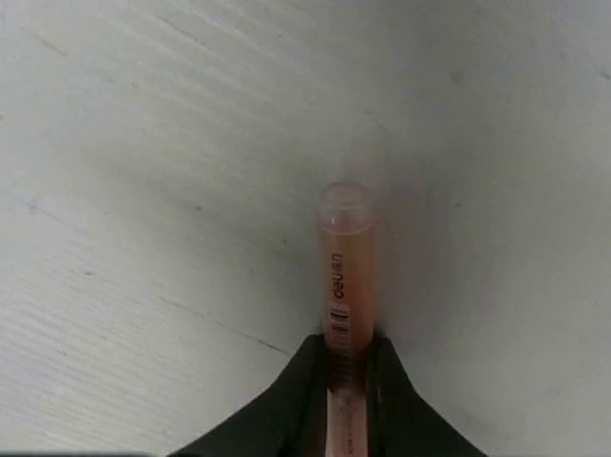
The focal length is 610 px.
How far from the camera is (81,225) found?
13.9 centimetres

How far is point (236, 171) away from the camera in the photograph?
12.3 centimetres

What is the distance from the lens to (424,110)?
109mm

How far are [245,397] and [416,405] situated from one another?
0.077 m

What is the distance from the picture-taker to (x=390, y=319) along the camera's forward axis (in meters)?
0.138

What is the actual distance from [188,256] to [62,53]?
47 millimetres

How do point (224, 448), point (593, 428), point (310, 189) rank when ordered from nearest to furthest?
1. point (224, 448)
2. point (310, 189)
3. point (593, 428)

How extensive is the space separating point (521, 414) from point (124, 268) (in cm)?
10.5

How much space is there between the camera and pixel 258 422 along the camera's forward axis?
0.299 ft

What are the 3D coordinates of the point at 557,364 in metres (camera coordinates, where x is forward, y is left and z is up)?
(0.138, -0.060, -0.033)

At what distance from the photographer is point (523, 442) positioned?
0.512 ft

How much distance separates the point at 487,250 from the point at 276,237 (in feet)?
0.146

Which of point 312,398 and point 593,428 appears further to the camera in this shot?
point 593,428

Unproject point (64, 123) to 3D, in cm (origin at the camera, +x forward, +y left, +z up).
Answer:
(12.4, 4.6, 2.0)

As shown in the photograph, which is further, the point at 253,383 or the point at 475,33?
the point at 253,383

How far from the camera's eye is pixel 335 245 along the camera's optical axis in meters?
0.123

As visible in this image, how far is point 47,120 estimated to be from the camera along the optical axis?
0.125 metres

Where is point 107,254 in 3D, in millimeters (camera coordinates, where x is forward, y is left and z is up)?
(142, 44, -6)

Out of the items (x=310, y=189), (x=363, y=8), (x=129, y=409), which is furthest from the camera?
(x=129, y=409)

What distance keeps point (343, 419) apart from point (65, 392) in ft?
0.266

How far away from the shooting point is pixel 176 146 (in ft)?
0.403

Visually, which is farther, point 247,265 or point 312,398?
point 247,265

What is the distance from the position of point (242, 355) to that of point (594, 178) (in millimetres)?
93
